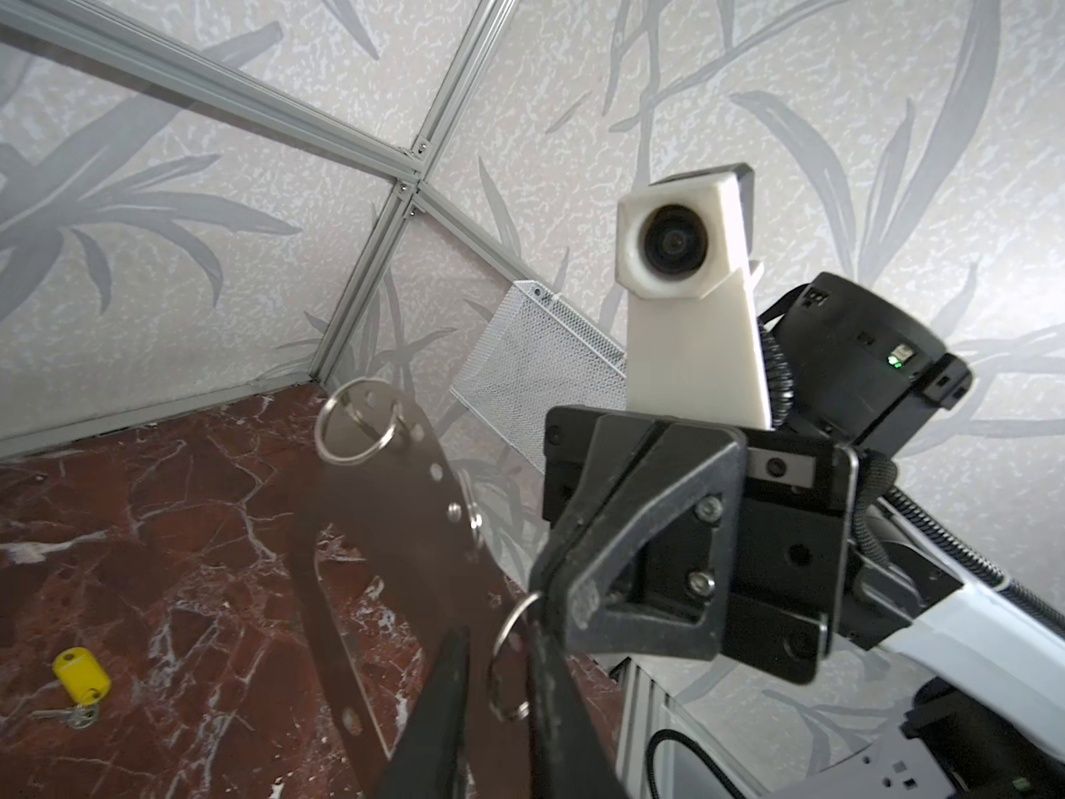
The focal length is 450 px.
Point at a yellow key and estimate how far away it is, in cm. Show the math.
Location: (82, 675)
Opposite edges: (65, 651), (99, 701)
Size in the image = √((99 - 65)² + (701 - 651)²) = 60 px
Physical size ≈ 4.9 cm
Depth = focal length × physical size / size in the image = 450 × 4.9 / 60 = 36.8 cm
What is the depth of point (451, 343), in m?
0.763
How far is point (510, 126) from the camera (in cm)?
65.8
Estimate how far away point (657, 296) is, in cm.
14.8
